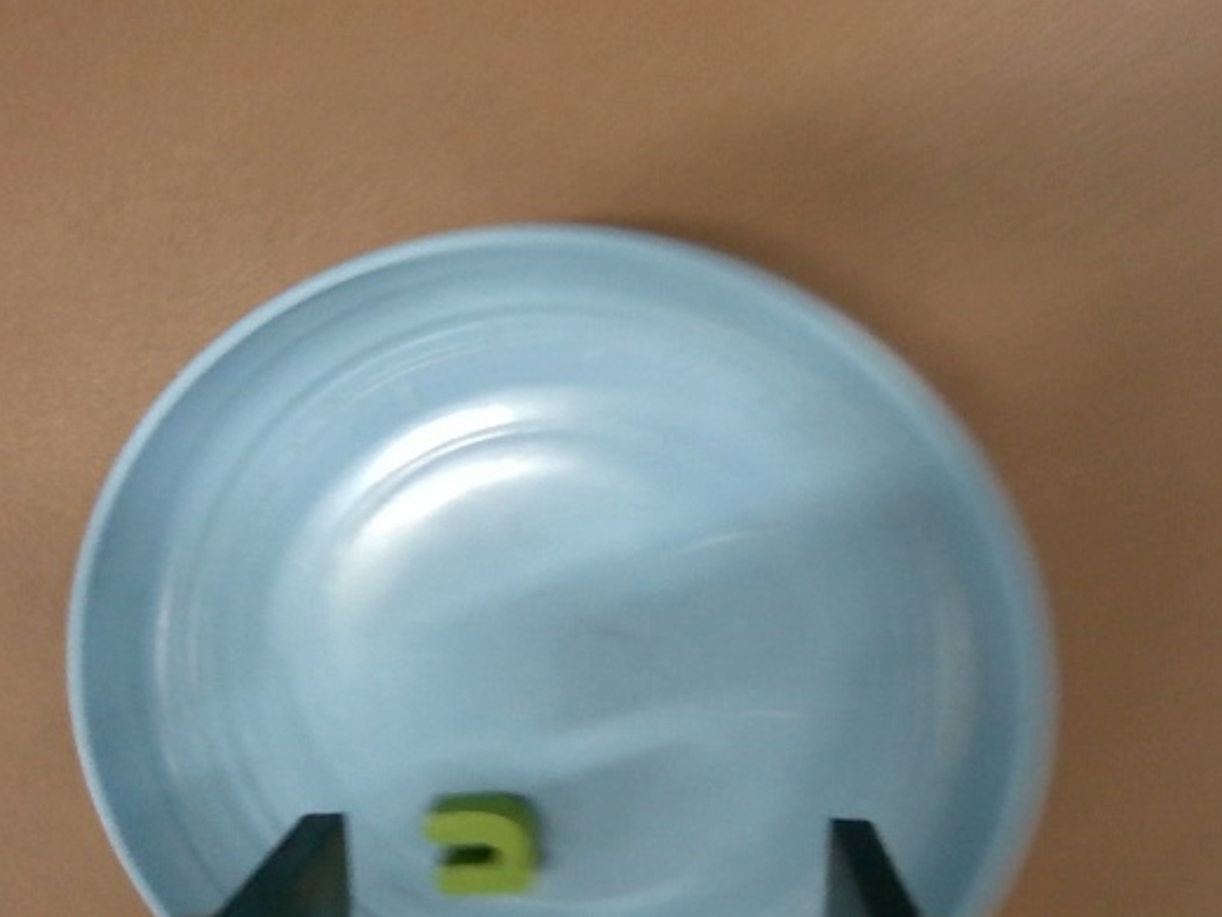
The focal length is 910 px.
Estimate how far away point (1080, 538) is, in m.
0.201
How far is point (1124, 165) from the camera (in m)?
0.181
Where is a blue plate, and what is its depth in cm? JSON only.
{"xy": [188, 547], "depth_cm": 19.4}
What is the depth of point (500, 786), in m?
0.214
